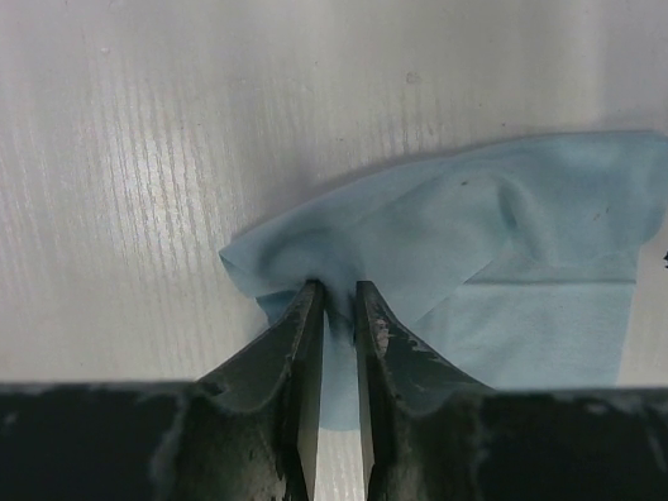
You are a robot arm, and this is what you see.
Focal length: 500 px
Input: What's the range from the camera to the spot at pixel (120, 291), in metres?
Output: 0.146 metres
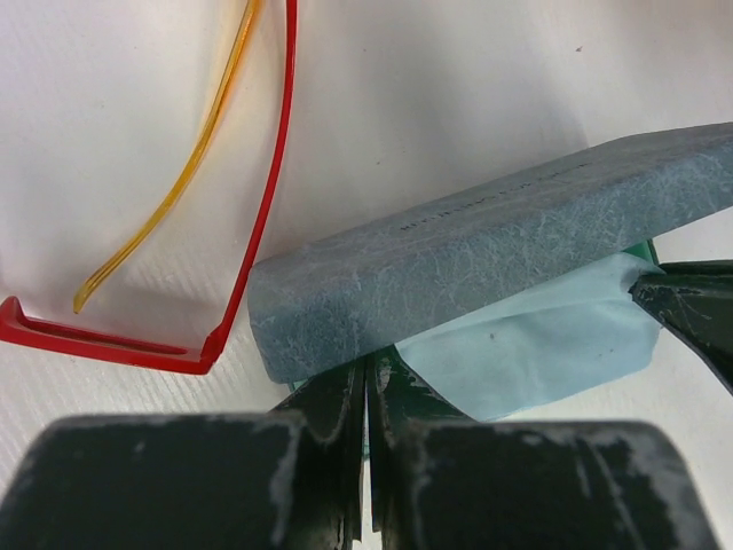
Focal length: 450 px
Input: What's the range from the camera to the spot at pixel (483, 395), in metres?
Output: 0.181 metres
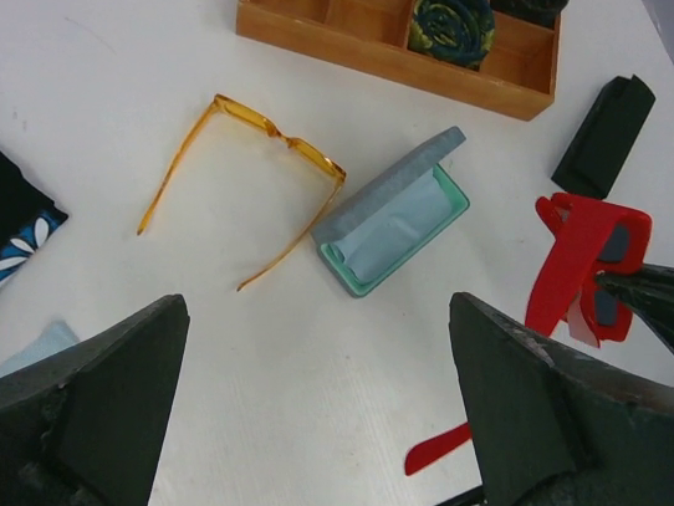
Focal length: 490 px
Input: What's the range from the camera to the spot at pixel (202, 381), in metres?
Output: 0.423 metres
